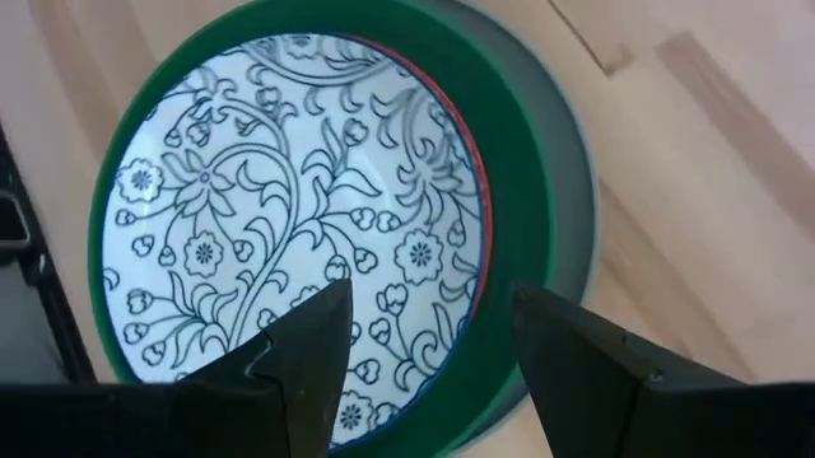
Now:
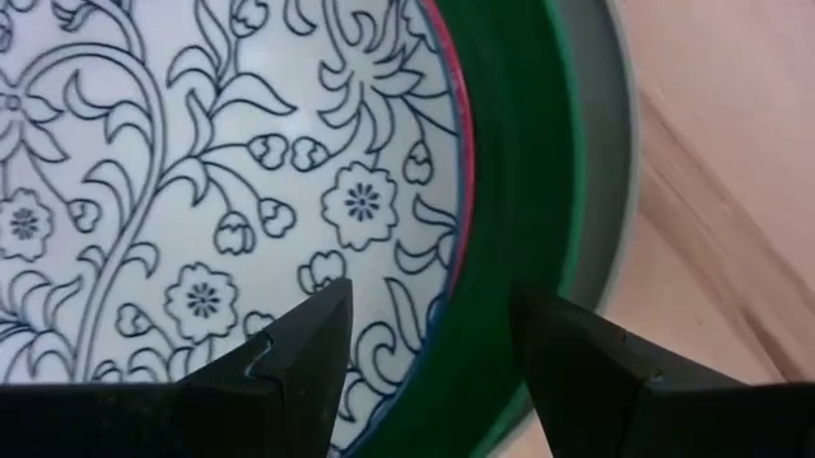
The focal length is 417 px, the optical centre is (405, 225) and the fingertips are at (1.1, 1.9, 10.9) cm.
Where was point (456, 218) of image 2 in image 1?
[478, 269]
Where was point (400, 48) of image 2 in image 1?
[449, 163]
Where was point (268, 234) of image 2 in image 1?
[359, 271]
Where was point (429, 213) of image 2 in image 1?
[462, 264]
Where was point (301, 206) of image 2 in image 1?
[381, 254]
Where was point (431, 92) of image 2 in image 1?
[467, 192]
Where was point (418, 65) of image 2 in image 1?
[459, 175]
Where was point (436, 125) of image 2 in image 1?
[468, 212]
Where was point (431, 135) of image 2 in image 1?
[465, 217]
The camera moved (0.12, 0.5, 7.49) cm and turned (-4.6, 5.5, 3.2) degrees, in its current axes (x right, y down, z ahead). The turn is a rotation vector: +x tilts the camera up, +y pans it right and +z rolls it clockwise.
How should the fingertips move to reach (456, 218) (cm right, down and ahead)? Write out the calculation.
In image 1: (478, 269)
Lens distortion: small
Corrected for the turn = (478, 269) rotated by (4.6, -5.5, -3.2) degrees = (438, 232)
Shift in x = 438 - 456 = -18 px
Pixels from centre = 438 - 405 = 33 px
Depth = (focal length · move right - pixels from centre · move ahead) / shift = (417 · 0.12 - 33 · 7.49) / (-18) = (50.04 - 247.17) / (-18) = -197.13 / (-18) = 11.0 cm
Right of the camera = (x - centre x) · depth / focal length = (456 - 405) · 11.0 / 417 = 1.3 cm
Down from the camera = (y - centre y) · depth / focal length = (218 - 225) · 11.0 / 417 = -0.2 cm
Offset = (right, down, depth) - fingertips = (1.3, -0.2, 11.0) - (1.1, 1.9, 10.9) = (0.2, -2.1, 0.1) cm
Between the fingers? no
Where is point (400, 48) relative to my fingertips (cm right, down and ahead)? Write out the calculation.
In image 1: (449, 163)
Lens distortion: small
Corrected for the turn = (449, 163) rotated by (4.6, -5.5, -3.2) degrees = (405, 127)
Shift in y = 127 - 48 = 79 px
Pixels from centre = 127 - 225 = -98 px
Depth = (focal length · move down - pixels from centre · move ahead) / shift = (417 · 0.5 - (-98) · 7.49) / 79 = (208.5 - (-734.02)) / 79 = 942.52 / 79 = 11.9 cm
Right of the camera = (x - centre x) · depth / focal length = (400 - 405) · 11.9 / 417 = -0.1 cm
Down from the camera = (y - centre y) · depth / focal length = (48 - 225) · 11.9 / 417 = -5.1 cm
Offset = (right, down, depth) - fingertips = (-0.1, -5.1, 11.9) - (1.1, 1.9, 10.9) = (-1.2, -7.0, 1.0) cm
Between the fingers? no
